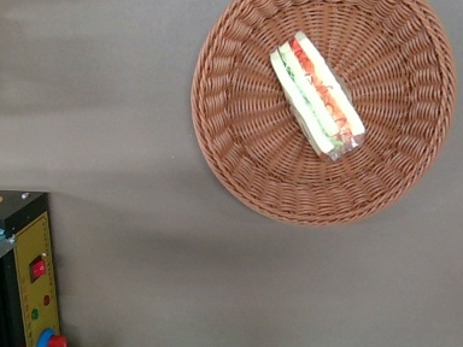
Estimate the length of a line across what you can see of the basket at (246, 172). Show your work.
Physical size ≈ 28.9 cm
Edges: (192, 91), (455, 91)
Apparent size = 455 - 192 = 263 px
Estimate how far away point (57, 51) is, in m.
0.568
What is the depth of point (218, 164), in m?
0.549
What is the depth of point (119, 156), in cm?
60.5
